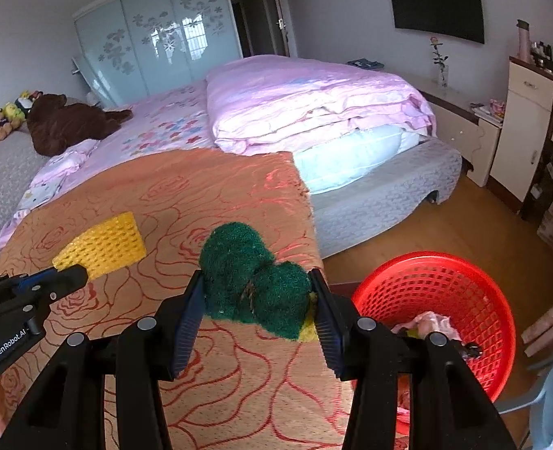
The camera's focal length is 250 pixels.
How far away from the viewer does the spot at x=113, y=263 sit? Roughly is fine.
roughly 6 in
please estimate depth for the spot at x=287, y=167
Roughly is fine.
roughly 14 in
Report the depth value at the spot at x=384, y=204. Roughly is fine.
roughly 34 in
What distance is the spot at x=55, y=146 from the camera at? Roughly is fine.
roughly 39 in
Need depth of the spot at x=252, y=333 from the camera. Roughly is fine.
roughly 7 in
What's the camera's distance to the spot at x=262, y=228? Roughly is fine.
roughly 10 in
